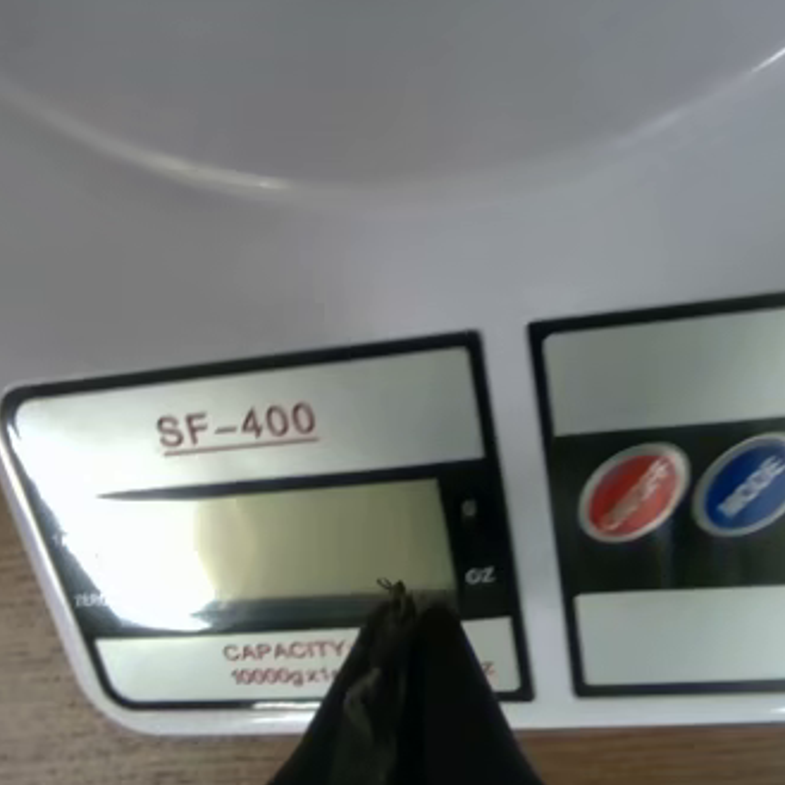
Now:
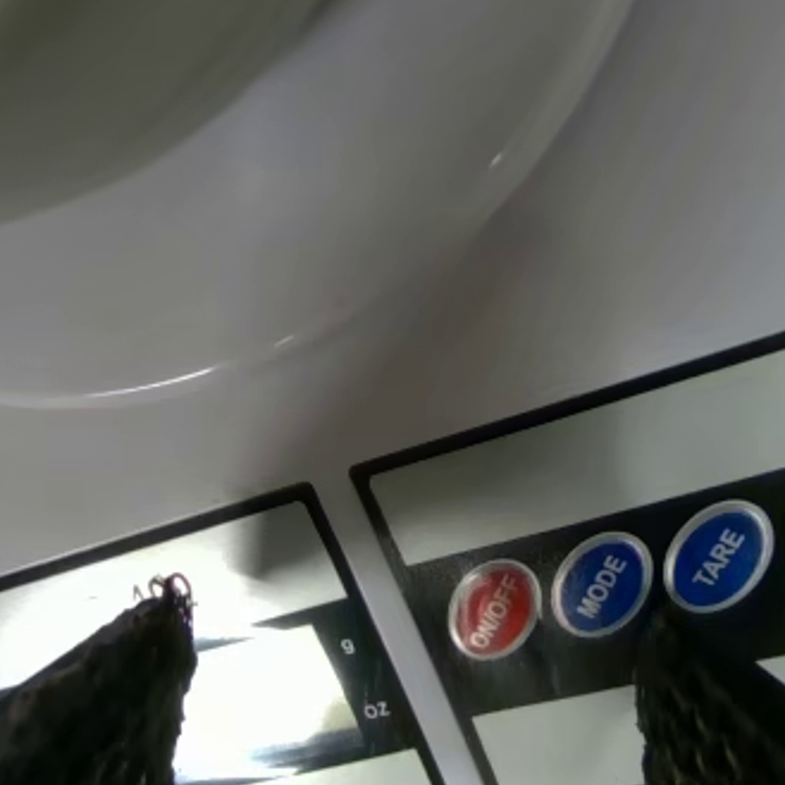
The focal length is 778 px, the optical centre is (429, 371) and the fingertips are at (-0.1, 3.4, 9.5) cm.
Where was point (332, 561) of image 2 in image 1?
[479, 418]
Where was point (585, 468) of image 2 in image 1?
[774, 366]
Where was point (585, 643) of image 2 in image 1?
[716, 539]
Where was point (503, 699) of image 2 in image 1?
[615, 583]
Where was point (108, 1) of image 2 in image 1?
out of view
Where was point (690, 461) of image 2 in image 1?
out of view
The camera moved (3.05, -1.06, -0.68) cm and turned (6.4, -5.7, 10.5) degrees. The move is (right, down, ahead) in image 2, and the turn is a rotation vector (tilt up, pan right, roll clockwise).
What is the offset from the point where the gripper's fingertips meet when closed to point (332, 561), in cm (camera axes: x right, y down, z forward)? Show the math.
In image 1: (479, 418)
Lens distortion: small
With the camera's turn undone = (479, 418) rotated by (-6.4, 5.7, -10.5) degrees = (574, 489)
Parallax in x = 574 - 332 = 242 px
Pixels from centre = 574 - 429 = 145 px
Depth = (focal length * move right - pixels from centre * move ahead) / parallax = (778 * 3.05 - 145 * (-0.68)) / 242 = (2372.9 - (-98.6)) / 242 = 2471.5 / 242 = 10.2 cm
Right of the camera = (x - centre x) * depth / focal length = (332 - 429) * 10.2 / 778 = -1.3 cm
Down from the camera = (y - centre y) * depth / focal length = (561 - 371) * 10.2 / 778 = 2.5 cm
Offset = (right, down, depth) - fingertips = (-1.3, 2.5, 10.2) - (-0.1, 3.4, 9.5) = (-1.2, -0.9, 0.7) cm
Would the fingertips close on that exact spot? maybe
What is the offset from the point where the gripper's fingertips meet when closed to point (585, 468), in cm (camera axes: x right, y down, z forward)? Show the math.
In image 1: (774, 366)
Lens distortion: small
With the camera's turn undone = (774, 366) rotated by (-6.4, 5.7, -10.5) degrees = (872, 381)
Parallax in x = 872 - 585 = 287 px
Pixels from centre = 872 - 429 = 443 px
Depth = (focal length * move right - pixels from centre * move ahead) / parallax = (778 * 3.05 - 443 * (-0.68)) / 287 = (2372.9 - (-301.24)) / 287 = 2674.14 / 287 = 9.3 cm
Right of the camera = (x - centre x) * depth / focal length = (585 - 429) * 9.3 / 778 = 1.9 cm
Down from the camera = (y - centre y) * depth / focal length = (468 - 371) * 9.3 / 778 = 1.2 cm
Offset = (right, down, depth) - fingertips = (1.9, 1.2, 9.3) - (-0.1, 3.4, 9.5) = (2.0, -2.2, -0.2) cm
Would the fingertips close on that exact spot? no
